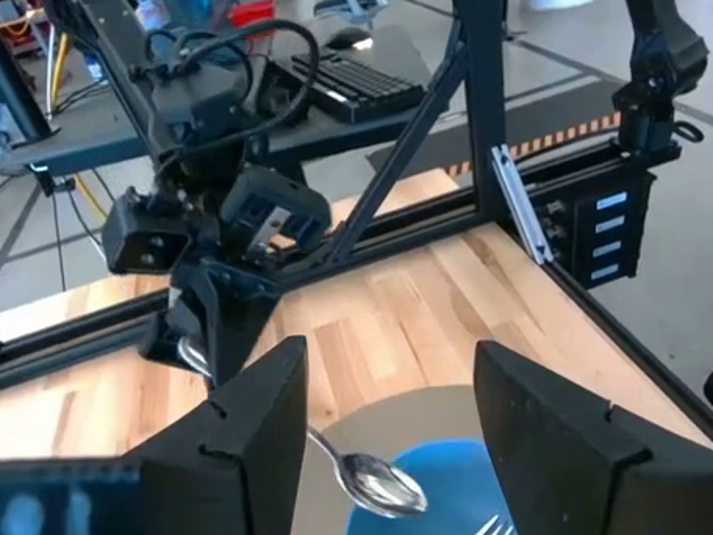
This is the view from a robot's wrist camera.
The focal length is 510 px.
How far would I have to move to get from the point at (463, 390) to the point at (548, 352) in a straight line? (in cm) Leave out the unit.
9.4
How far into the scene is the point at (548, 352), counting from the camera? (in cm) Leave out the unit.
49.9
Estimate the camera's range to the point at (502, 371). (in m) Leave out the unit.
0.089
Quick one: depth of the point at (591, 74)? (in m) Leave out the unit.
2.922
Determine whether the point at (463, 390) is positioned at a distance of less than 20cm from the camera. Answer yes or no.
No
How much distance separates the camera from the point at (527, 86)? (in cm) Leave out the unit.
296.9
